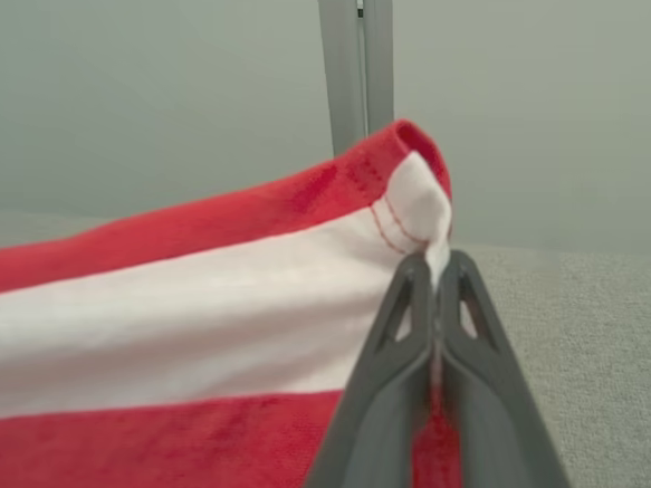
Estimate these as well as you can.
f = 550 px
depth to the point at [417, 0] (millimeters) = 527
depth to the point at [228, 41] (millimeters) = 596
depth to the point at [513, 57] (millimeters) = 525
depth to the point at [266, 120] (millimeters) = 634
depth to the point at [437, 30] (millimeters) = 535
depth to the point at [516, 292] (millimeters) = 289
